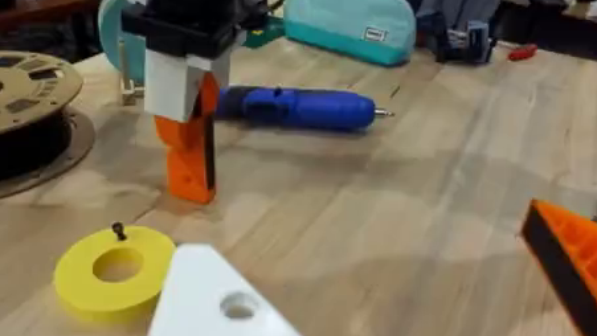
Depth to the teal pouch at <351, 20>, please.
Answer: 77.1cm.
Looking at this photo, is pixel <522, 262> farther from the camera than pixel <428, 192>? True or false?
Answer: False.
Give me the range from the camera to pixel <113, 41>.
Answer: 60.8cm.
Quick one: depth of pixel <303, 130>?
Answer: 58.1cm.
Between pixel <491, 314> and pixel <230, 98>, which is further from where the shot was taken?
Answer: Pixel <230, 98>.
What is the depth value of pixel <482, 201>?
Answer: 48.1cm.
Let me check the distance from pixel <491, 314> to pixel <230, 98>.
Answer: 36.4cm.
